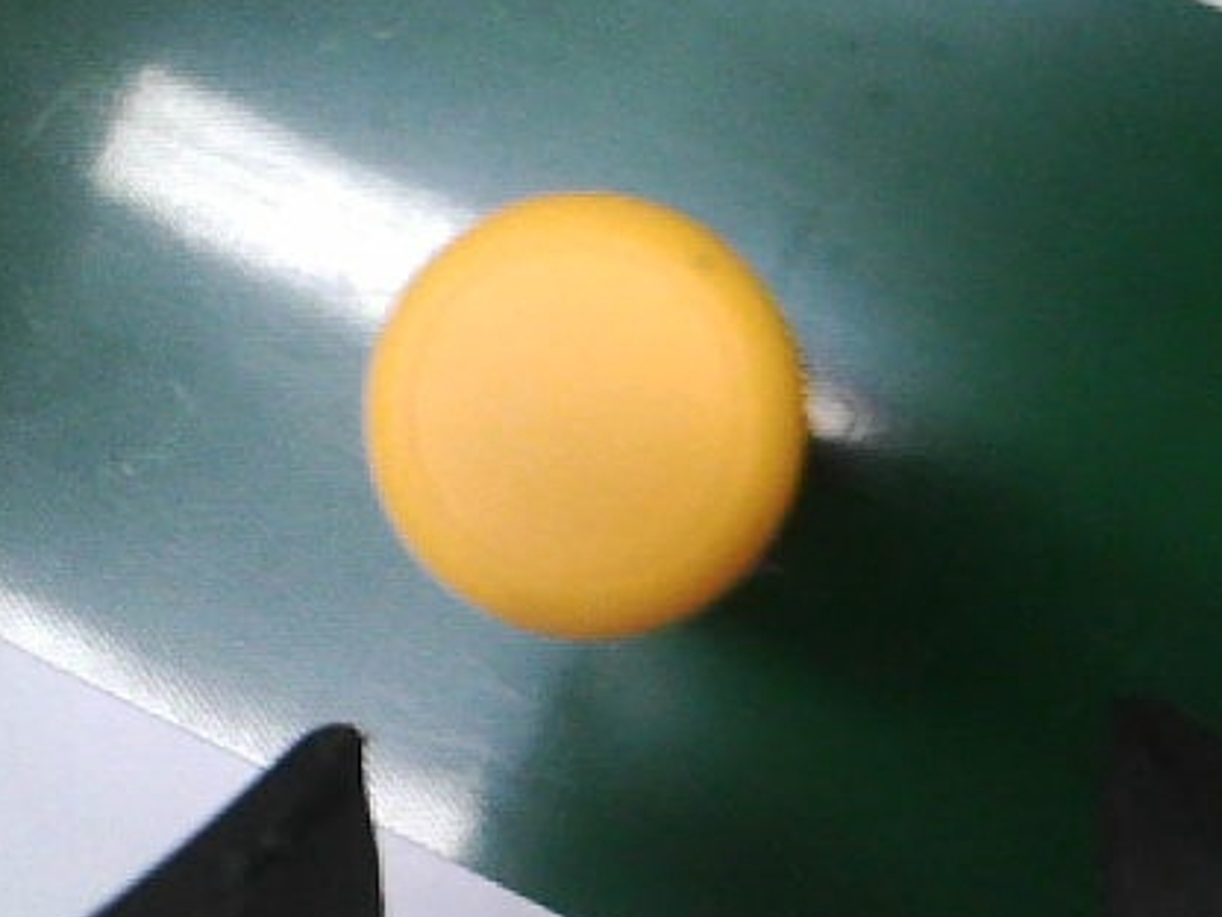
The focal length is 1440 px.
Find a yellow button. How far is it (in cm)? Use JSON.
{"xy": [583, 392], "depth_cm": 10.9}
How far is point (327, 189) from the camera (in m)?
0.199
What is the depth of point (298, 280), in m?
0.198
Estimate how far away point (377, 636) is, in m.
0.196
